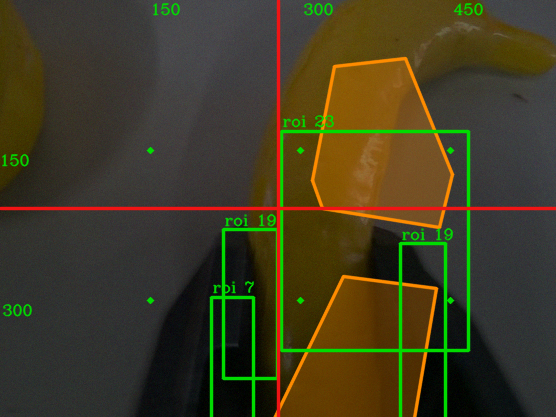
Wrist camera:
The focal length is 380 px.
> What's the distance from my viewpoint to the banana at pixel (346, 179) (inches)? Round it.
3 inches from the camera.
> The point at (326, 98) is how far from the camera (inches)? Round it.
Somewhere near 3 inches.
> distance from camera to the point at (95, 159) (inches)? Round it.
Maybe 4 inches.
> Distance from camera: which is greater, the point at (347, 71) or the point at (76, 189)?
The point at (76, 189), by depth.
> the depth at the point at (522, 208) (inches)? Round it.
The camera is 4 inches from the point at (522, 208).
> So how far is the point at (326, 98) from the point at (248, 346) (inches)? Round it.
The distance is about 2 inches.
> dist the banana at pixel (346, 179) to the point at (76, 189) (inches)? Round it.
~3 inches
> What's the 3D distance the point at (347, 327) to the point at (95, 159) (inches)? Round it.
Roughly 3 inches.
